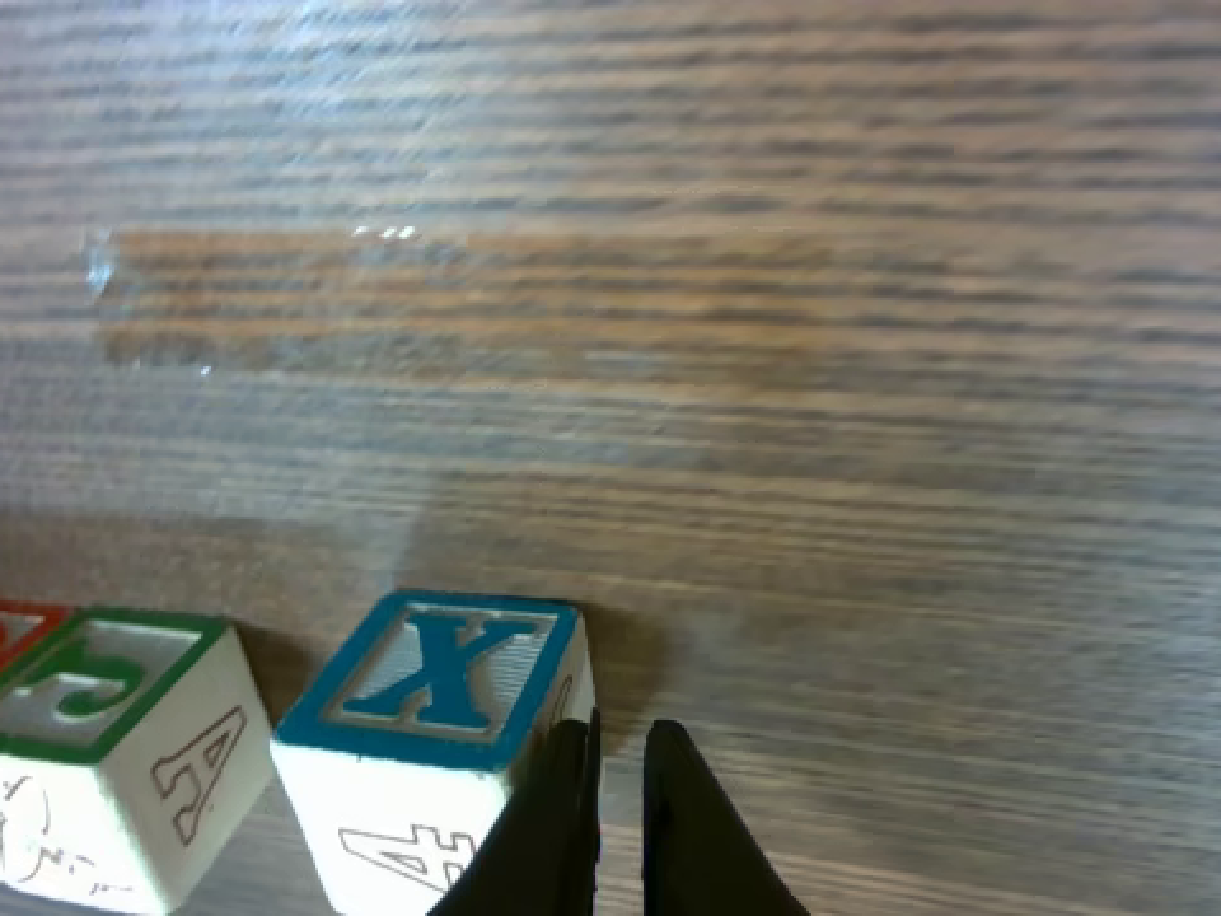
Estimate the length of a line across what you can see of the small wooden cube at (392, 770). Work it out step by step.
Actual span ≈ 4.1 cm
Opposite edges: (316, 867), (526, 602)
Apparent span = √((526 - 316)² + (867 - 602)²) = 338 px
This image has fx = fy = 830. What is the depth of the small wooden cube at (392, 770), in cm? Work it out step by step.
Distance from the camera = focal length × actual span / apparent span = 830 × 4.1 / 338 = 10.1 cm
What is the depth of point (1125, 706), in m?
0.098
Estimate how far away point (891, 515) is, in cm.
9.4
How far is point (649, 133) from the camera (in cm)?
8.1
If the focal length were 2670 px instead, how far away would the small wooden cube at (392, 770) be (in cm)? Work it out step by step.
Distance from the camera = focal length × actual span / apparent span = 2670 × 4.1 / 338 = 32.4 cm
